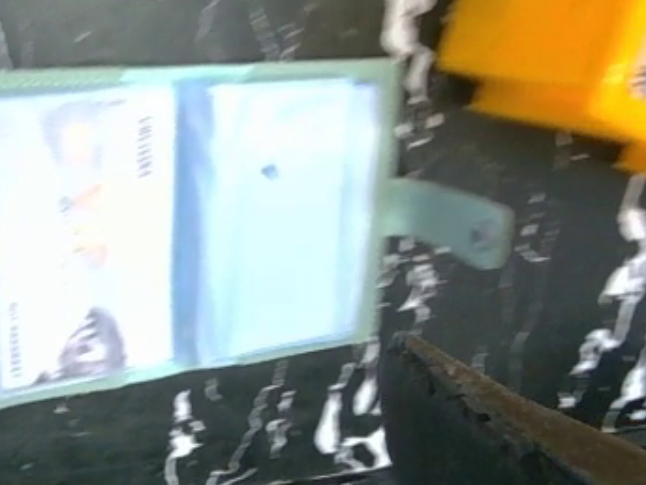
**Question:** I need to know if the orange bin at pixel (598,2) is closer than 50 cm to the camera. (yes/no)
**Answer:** Yes

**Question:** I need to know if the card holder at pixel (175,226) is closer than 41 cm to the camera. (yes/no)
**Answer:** Yes

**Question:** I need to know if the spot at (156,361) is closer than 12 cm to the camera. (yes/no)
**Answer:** No

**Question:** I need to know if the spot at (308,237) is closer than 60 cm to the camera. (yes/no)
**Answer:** Yes

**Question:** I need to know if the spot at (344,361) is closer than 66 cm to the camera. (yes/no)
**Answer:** Yes

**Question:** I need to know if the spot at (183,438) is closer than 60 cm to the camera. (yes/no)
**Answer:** Yes

